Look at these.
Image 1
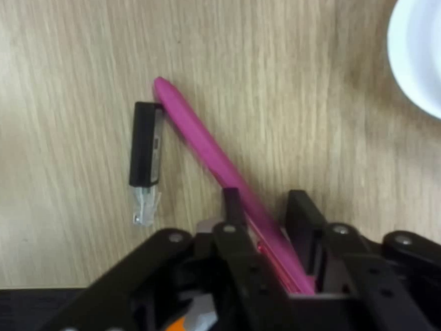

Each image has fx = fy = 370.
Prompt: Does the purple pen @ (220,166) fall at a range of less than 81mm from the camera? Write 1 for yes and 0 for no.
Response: 0

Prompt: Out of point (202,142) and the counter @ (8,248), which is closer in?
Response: Point (202,142)

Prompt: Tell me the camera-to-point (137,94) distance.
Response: Approximately 173mm

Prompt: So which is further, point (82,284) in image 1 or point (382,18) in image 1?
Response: Point (82,284) in image 1

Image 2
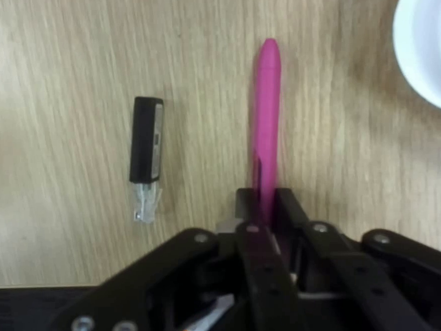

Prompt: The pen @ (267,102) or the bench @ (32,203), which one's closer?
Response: The pen

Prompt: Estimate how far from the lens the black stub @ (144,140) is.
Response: Approximately 159mm

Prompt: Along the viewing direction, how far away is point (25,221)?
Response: Approximately 190mm

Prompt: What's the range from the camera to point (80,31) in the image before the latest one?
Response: Approximately 173mm

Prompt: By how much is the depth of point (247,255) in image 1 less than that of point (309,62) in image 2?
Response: 55mm

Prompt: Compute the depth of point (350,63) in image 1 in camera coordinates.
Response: Approximately 159mm

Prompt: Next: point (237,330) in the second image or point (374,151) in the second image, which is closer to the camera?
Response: Point (237,330) in the second image

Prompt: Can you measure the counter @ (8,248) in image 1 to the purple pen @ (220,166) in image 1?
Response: Approximately 132mm

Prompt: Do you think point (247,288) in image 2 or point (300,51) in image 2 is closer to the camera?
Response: Point (247,288) in image 2

